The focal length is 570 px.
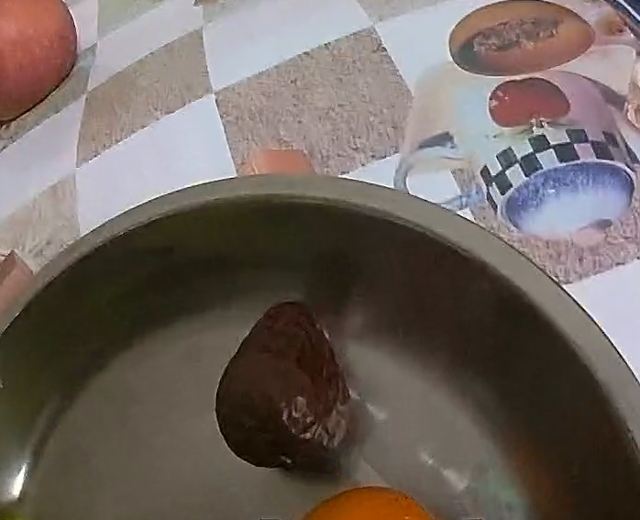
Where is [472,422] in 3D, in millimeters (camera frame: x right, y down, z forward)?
(39, 41, 136)

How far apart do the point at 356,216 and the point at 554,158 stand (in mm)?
70

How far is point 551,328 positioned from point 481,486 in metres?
0.046

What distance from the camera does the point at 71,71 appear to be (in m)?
0.286

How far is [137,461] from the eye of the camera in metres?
0.162

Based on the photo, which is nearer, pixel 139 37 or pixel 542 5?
pixel 542 5

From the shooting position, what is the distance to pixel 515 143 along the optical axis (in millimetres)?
169

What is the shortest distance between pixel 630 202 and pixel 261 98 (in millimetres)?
132

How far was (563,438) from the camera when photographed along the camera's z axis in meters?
0.115

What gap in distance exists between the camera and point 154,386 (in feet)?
0.561

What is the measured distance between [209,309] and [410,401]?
0.224ft

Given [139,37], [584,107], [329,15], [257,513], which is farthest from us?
[139,37]

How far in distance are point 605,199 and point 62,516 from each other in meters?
0.203

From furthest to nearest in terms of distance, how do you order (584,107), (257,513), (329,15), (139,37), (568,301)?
(139,37)
(329,15)
(584,107)
(257,513)
(568,301)

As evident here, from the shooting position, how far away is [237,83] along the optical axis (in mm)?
213

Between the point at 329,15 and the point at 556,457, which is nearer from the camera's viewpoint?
the point at 556,457

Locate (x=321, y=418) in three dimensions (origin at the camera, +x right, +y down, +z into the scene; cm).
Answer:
(0.0, 3.7, 12.7)

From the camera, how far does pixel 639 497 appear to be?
0.306ft

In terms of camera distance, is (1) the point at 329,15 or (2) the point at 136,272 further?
(1) the point at 329,15

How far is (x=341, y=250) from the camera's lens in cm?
15.1

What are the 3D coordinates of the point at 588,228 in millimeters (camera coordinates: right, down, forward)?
(78, -12, 153)

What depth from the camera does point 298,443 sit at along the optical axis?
12.6 cm

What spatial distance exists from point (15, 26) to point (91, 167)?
0.347 feet
